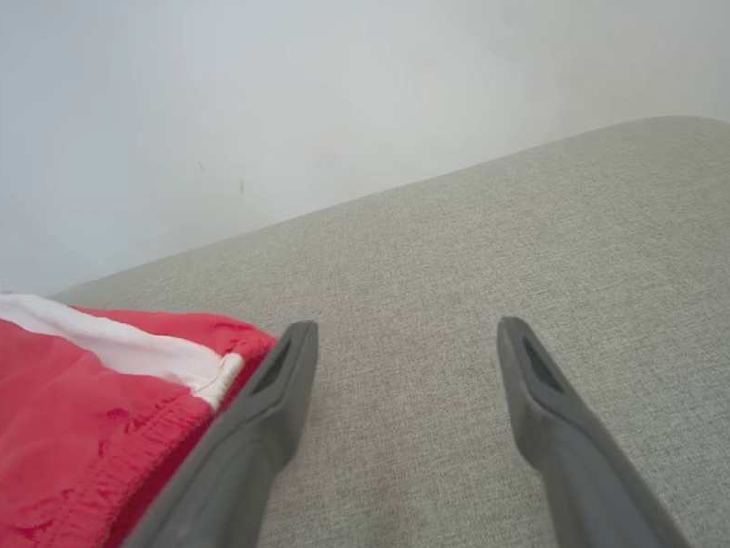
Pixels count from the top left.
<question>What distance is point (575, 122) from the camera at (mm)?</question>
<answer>It's about 563 millimetres away.</answer>
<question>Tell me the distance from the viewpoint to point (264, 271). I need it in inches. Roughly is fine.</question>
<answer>13 inches from the camera.</answer>
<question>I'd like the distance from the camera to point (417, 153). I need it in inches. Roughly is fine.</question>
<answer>Point (417, 153) sits about 23 inches away.</answer>
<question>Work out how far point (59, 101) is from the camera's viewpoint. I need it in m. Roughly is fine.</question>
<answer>I'd say 0.56 metres.</answer>
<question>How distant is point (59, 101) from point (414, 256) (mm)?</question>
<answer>Best guess: 489 millimetres.</answer>
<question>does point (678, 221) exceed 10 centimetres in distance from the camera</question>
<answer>Yes.</answer>
